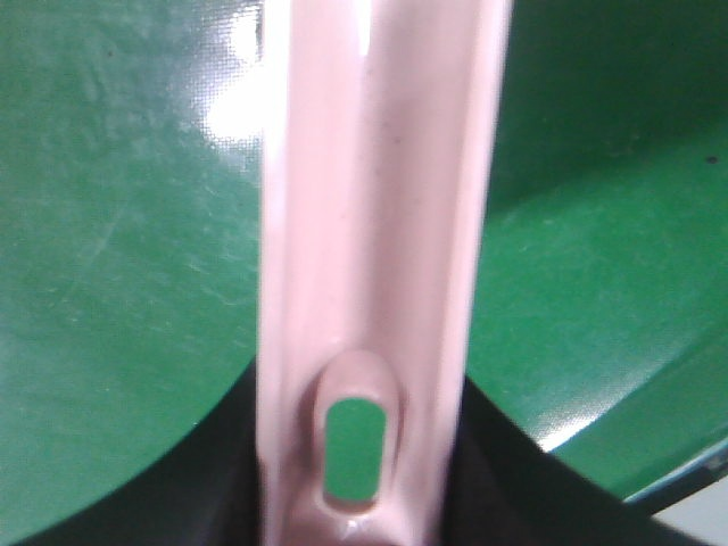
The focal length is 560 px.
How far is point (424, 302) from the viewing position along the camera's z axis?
0.104m

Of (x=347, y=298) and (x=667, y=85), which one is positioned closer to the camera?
(x=347, y=298)

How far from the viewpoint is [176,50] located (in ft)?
0.507

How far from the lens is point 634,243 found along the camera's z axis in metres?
0.168

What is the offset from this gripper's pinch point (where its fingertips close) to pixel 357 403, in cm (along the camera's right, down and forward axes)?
(0.4, 2.7, 9.1)

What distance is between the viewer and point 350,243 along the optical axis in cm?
11.9

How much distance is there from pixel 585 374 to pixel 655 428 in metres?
0.038

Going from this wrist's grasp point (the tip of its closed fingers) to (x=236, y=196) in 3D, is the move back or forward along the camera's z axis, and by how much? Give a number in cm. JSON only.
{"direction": "forward", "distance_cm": 5.8}

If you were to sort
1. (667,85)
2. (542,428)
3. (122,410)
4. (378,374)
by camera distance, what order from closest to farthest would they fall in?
1. (378,374)
2. (667,85)
3. (542,428)
4. (122,410)

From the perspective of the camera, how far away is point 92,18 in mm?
153

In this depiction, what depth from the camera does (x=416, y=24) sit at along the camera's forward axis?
0.115 meters

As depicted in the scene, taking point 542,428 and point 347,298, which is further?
point 542,428

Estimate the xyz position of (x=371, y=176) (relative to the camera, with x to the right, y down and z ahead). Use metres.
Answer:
(0.005, -0.016, 0.119)

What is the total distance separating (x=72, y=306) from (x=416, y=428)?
17.1 centimetres

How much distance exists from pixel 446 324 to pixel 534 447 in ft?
0.077

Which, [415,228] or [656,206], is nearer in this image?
[415,228]

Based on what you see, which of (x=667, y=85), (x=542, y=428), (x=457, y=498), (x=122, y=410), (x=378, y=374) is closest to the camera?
(x=457, y=498)

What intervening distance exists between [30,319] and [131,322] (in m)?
0.042

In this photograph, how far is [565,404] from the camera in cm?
20.7

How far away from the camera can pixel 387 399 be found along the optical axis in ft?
0.310

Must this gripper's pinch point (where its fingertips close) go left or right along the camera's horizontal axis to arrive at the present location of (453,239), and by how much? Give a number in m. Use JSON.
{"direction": "right", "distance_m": 0.019}

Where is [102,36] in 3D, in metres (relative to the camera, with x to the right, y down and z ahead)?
(-0.067, -0.059, 0.156)

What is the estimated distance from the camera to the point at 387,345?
108 millimetres

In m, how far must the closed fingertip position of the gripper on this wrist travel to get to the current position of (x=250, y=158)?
0.082

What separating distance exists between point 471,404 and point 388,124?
58 mm

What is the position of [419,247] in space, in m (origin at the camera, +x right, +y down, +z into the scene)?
(0.014, -0.001, 0.111)
